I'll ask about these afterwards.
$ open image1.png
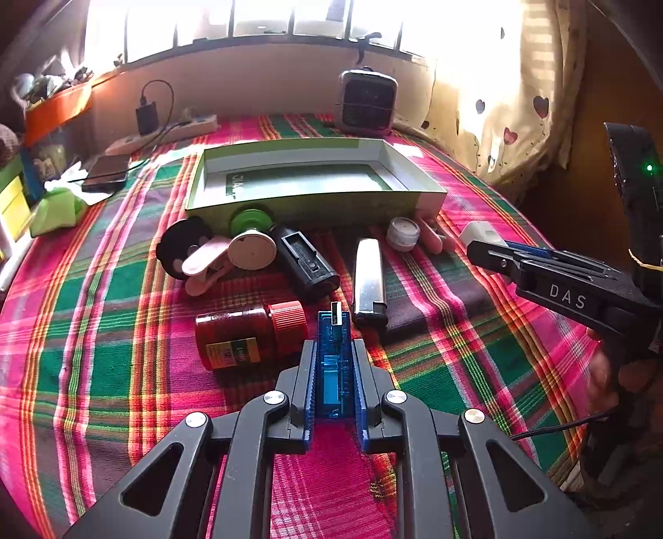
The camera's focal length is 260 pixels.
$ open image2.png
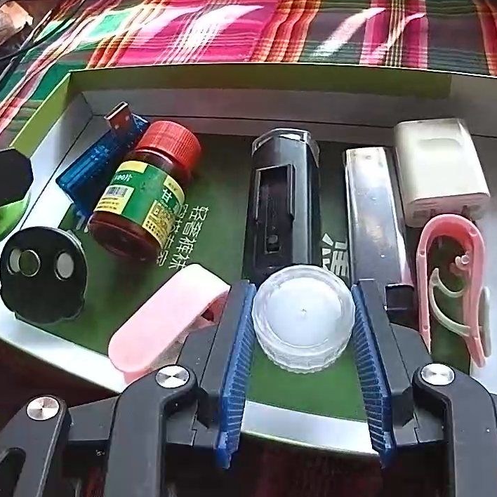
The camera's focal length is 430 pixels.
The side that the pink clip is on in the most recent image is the right.
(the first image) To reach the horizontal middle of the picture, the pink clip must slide right.
